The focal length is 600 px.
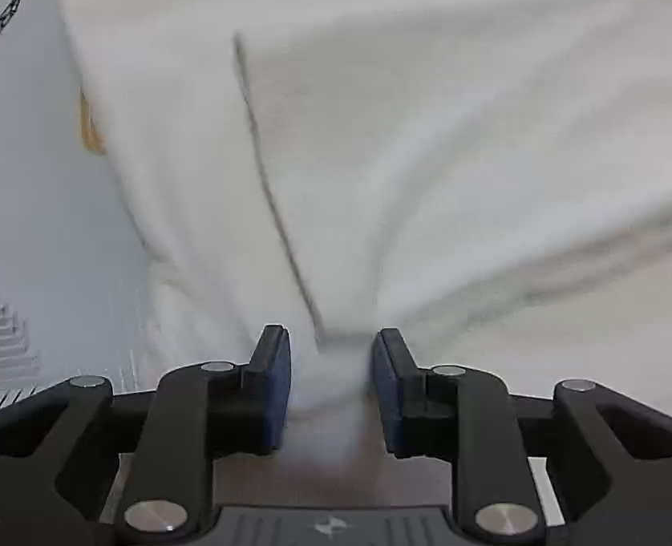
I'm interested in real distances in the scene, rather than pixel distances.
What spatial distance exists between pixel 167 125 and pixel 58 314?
6.6cm

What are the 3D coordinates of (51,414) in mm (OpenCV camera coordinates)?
(-46, 24, 88)

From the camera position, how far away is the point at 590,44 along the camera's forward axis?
0.691 feet

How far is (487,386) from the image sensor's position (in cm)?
10.1

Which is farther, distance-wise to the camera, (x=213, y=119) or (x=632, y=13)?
(x=632, y=13)

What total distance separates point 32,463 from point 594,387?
0.297 ft

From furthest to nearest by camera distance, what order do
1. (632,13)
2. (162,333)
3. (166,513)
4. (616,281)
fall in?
1. (632,13)
2. (616,281)
3. (162,333)
4. (166,513)

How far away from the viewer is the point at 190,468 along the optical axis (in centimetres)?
7.4

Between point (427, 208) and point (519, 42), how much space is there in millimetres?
81

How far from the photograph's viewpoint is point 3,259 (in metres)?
0.169

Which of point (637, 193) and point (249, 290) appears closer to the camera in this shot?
point (249, 290)

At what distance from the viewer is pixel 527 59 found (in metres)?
0.201

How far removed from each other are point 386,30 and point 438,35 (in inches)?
0.79

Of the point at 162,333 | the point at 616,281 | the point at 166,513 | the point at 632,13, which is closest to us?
the point at 166,513

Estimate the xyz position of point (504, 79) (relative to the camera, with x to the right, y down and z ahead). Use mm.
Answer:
(60, -67, 197)

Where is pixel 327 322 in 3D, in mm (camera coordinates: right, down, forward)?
(-2, 13, 159)

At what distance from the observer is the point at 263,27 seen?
0.175 m

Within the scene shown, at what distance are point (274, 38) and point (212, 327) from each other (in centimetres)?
8.8

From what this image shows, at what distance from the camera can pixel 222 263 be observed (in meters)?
0.162

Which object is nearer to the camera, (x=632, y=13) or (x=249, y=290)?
(x=249, y=290)

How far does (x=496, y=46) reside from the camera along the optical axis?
19.9 cm

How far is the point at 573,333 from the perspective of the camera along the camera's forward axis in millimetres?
181

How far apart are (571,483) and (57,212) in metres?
0.164
